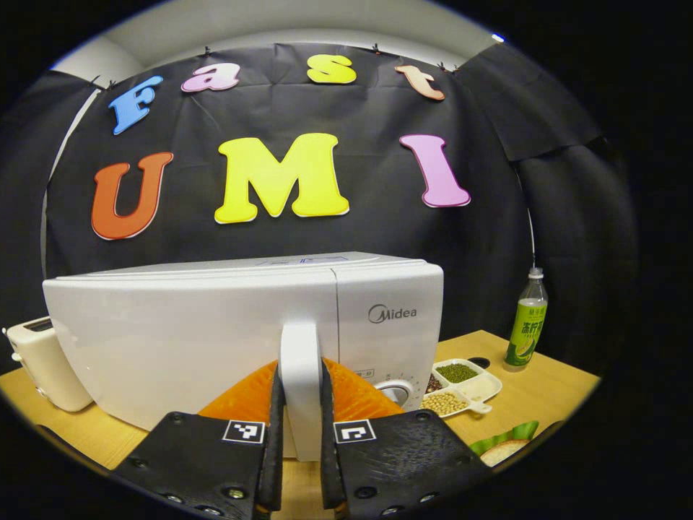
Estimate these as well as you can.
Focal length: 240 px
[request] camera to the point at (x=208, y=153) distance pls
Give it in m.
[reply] 0.524m.
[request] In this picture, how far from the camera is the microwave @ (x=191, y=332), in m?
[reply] I'd say 0.114m.
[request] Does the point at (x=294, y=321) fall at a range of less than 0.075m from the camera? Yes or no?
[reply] no
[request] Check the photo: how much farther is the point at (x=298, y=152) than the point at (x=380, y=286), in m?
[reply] About 0.462m.
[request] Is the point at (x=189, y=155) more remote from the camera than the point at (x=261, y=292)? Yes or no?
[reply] yes
